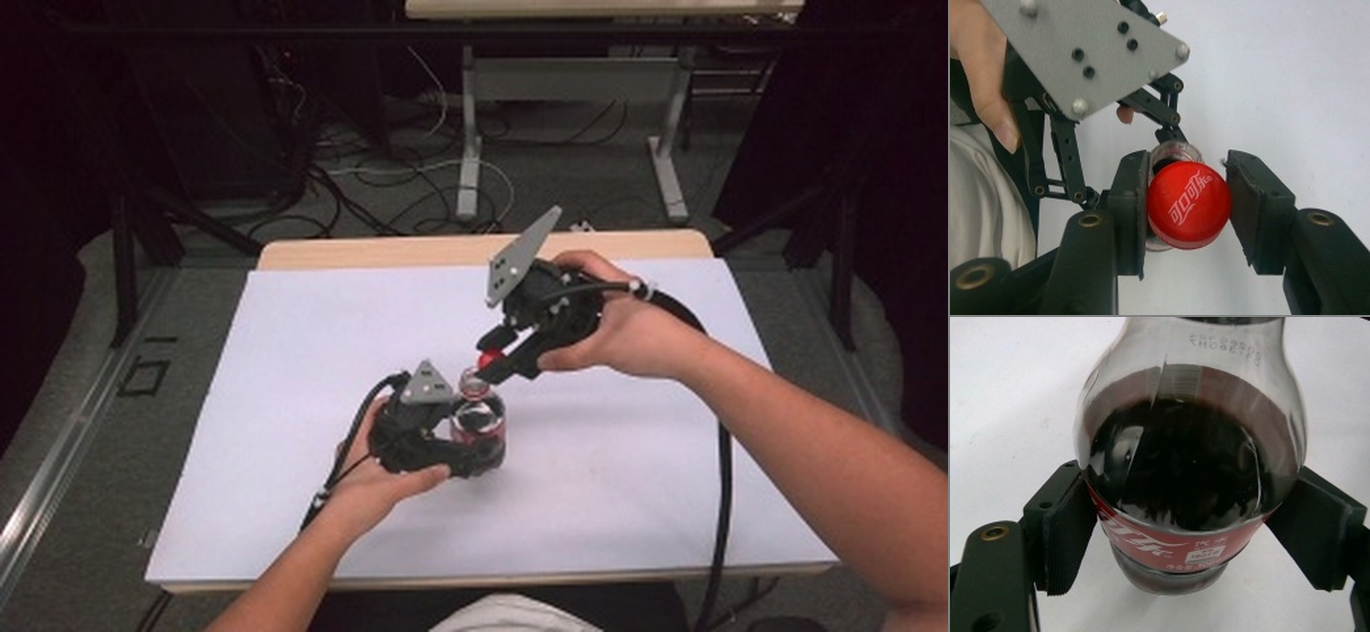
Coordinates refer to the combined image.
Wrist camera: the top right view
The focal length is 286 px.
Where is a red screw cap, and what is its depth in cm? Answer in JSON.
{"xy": [1189, 204], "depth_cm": 9.0}
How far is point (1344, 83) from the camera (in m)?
0.378
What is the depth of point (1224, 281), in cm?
29.3
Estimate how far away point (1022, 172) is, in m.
0.377
